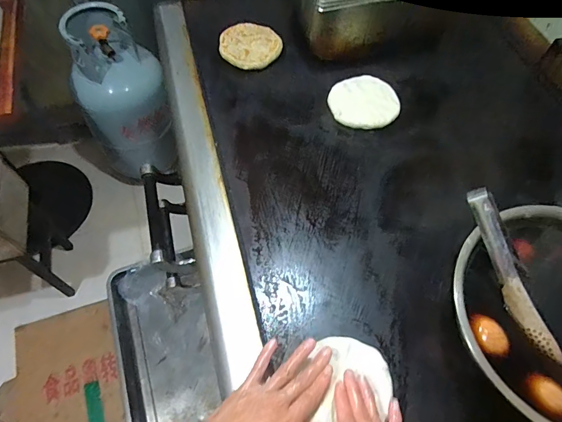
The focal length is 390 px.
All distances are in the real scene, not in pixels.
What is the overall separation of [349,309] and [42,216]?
4.832 ft

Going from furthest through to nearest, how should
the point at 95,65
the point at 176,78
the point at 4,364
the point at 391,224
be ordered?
the point at 4,364 > the point at 95,65 > the point at 176,78 > the point at 391,224

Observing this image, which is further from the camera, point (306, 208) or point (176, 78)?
point (176, 78)

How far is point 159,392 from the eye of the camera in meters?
1.307

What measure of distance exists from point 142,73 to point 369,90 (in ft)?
3.086

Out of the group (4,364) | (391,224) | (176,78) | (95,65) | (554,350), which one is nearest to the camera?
(554,350)

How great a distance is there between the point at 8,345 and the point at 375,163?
147.7 cm

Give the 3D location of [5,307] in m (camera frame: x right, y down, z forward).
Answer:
(-1.038, 0.362, 1.437)

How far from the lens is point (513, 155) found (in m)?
0.697

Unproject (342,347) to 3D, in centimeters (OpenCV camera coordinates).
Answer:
(7.7, 17.1, 48.5)

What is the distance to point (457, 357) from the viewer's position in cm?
49.0

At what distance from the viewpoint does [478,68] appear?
29.21 inches

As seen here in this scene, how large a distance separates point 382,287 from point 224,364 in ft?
0.771

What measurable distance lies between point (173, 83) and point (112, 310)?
3.351 ft

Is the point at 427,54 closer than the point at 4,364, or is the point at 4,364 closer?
the point at 427,54

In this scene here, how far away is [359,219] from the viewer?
588mm

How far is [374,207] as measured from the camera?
1.974ft

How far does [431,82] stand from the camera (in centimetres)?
72.5

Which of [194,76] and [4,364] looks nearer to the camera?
[194,76]

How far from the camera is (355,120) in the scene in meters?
0.675

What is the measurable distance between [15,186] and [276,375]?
1.021 meters

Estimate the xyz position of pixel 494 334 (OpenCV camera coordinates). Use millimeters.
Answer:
(240, 139, 438)

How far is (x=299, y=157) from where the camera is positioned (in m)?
0.644
